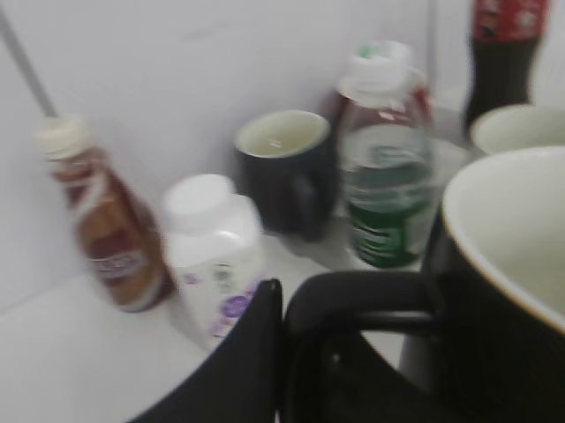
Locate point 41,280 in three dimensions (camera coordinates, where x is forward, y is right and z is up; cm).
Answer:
(39.3, -21.7, -7.5)

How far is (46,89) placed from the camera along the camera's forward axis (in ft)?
1.093

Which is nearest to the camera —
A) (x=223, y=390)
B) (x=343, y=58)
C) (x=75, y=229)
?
(x=223, y=390)

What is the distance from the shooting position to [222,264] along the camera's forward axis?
25.4cm

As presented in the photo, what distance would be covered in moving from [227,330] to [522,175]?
0.221 m

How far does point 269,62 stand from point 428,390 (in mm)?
371

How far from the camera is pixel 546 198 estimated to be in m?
0.113

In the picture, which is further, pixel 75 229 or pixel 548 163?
pixel 75 229

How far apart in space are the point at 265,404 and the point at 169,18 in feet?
1.148

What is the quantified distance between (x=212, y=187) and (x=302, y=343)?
0.181 meters

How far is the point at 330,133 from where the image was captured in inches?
14.33

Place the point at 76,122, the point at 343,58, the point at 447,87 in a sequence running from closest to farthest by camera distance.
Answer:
the point at 76,122, the point at 343,58, the point at 447,87

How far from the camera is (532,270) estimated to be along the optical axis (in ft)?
0.392

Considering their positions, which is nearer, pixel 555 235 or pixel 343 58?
pixel 555 235

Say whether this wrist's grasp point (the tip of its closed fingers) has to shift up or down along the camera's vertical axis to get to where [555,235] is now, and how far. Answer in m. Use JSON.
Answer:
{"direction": "up", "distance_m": 0.021}

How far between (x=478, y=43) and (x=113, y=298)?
36.8 cm

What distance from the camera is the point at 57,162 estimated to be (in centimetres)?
28.6

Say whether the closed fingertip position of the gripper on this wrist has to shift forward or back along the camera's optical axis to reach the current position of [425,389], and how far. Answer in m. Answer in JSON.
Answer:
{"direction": "back", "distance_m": 0.027}

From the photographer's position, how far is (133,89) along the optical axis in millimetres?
365

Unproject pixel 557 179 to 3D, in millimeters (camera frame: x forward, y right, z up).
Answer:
(111, 70, 4)

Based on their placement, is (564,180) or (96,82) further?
(96,82)

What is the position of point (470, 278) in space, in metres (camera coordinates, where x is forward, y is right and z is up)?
(0.076, 0.033, -0.014)

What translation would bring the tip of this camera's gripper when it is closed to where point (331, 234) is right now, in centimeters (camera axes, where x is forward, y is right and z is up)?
(25.5, 4.0, -0.1)

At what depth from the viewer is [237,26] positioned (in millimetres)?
387

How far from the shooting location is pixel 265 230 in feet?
1.316

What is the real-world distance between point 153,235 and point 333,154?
6.25 inches

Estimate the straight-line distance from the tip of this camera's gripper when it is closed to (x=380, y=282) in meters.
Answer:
0.039
